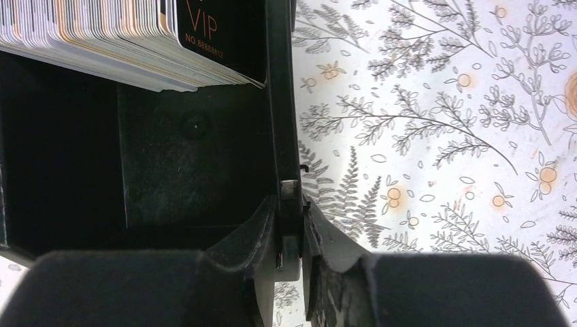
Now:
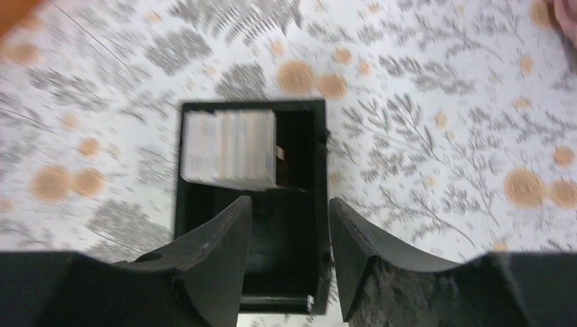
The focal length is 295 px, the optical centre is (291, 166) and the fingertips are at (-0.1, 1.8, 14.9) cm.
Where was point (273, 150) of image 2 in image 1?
out of view
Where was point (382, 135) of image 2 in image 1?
[404, 6]
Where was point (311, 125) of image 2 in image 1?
out of view
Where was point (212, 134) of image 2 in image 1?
out of view
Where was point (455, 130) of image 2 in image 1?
[509, 3]
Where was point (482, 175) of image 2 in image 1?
[537, 73]
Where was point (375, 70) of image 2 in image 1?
out of view
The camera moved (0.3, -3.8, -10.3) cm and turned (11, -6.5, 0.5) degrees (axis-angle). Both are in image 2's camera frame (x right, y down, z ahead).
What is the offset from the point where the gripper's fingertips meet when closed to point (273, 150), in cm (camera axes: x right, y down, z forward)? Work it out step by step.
Same point in image 1: out of view, so can't triangulate
Depth by eye ≈ 22.5 cm
Right of the camera = (x - centre x) × depth / focal length = (273 - 291) × 22.5 / 295 = -1.4 cm
Down from the camera = (y - centre y) × depth / focal length = (150 - 166) × 22.5 / 295 = -1.2 cm
Offset = (right, down, depth) - fingertips = (-1.4, -1.2, 22.5) - (-0.1, 1.8, 14.9) = (-1.3, -3.0, 7.6) cm
Between the fingers? no
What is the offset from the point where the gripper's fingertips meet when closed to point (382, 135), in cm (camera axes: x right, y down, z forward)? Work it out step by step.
Same point in image 1: (404, 6)
Lens distortion: small
With the camera's turn undone = (404, 6) rotated by (-11, 6.5, -0.5) degrees = (432, 66)
Parallax in y = 66 - 135 = -69 px
Pixels from centre = 66 - 166 = -100 px
Depth = (focal length × move down - pixels from centre × move ahead) / parallax = (295 × (-3.8) - (-100) × (-10.3)) / (-69) = (-1121 - 1030) / (-69) = -2151 / (-69) = 31.2 cm
Right of the camera = (x - centre x) × depth / focal length = (382 - 291) × 31.2 / 295 = 9.6 cm
Down from the camera = (y - centre y) × depth / focal length = (135 - 166) × 31.2 / 295 = -3.3 cm
Offset = (right, down, depth) - fingertips = (9.6, -3.3, 31.2) - (-0.1, 1.8, 14.9) = (9.7, -5.1, 16.3) cm
Between the fingers? no
